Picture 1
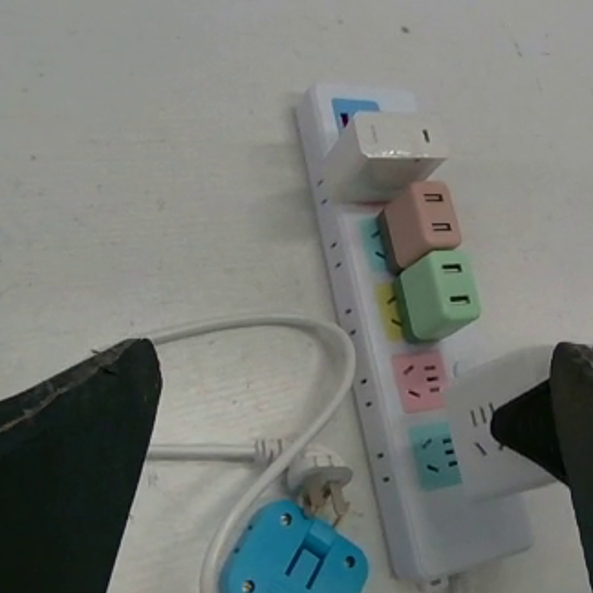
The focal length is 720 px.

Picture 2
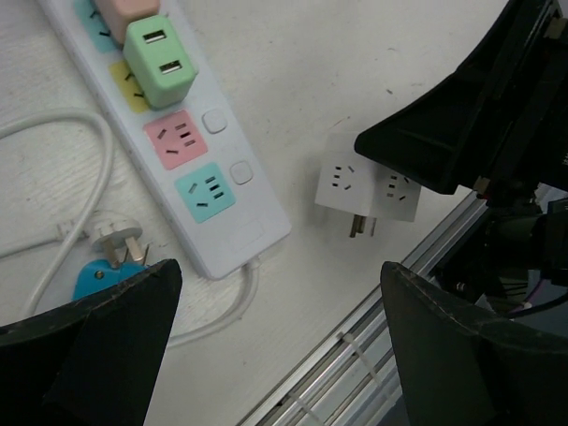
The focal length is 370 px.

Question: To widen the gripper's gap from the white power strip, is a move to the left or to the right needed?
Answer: right

